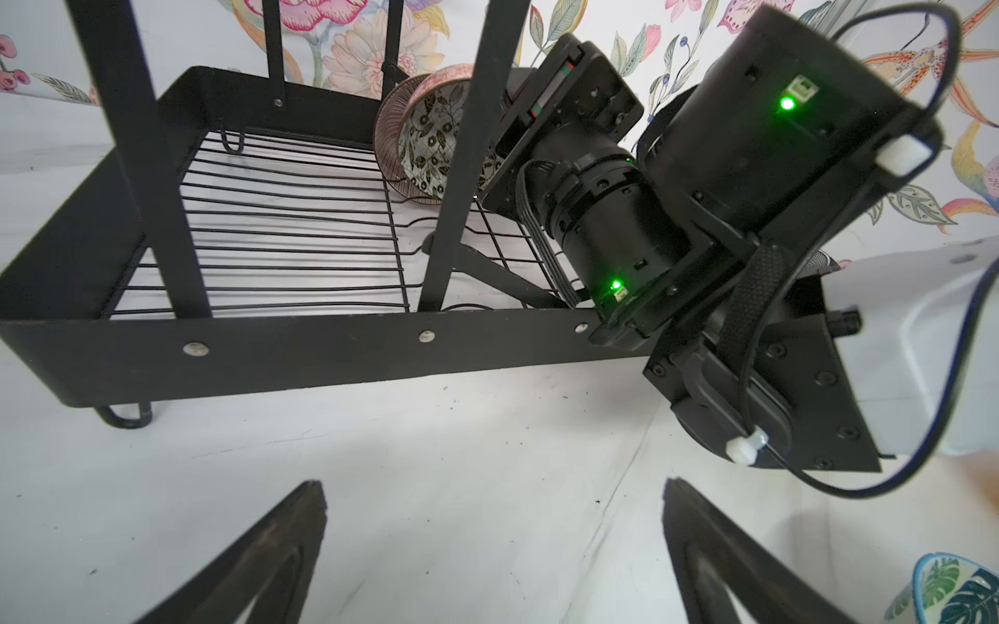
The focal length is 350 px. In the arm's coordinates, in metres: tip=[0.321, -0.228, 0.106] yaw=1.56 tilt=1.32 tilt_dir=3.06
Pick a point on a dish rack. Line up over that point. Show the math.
Dish rack: at (244, 157)
Where the gripper would land: (432, 596)
Error right in the picture ≈ -0.212 m
Error up in the picture ≈ 0.293 m
Picture right, in the arm's axes = (cos(yaw), sin(yaw)) = (cos(1.56), sin(1.56)) = (0.011, 1.000)
Picture up, in the arm's axes = (-sin(yaw), cos(yaw)) = (-1.000, 0.011)
Move = error right × picture right + error up × picture up = -0.212 × (0.011, 1.000) + 0.293 × (-1.000, 0.011) = (-0.295, -0.209) m
New position = tip + move = (0.321, -0.228) + (-0.295, -0.209) = (0.026, -0.437) m
Length of the move = √((-0.295)² + (-0.209)²) = 0.362 m
Lined up before moving (within 0.02 m)? 0.362 ≥ 0.02, so no
